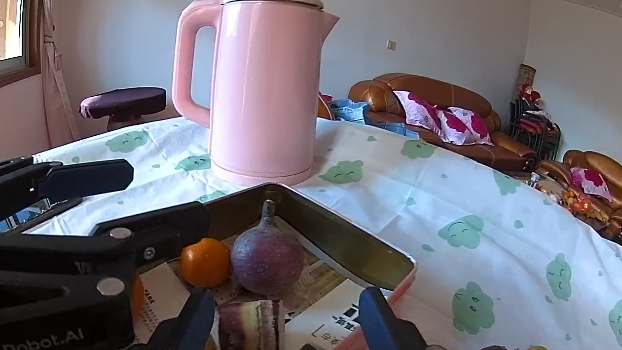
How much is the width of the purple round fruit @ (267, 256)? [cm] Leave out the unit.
5
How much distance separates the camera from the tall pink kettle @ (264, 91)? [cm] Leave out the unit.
31
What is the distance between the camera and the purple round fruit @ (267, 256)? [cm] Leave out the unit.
19
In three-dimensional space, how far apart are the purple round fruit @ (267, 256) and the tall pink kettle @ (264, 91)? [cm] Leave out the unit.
20
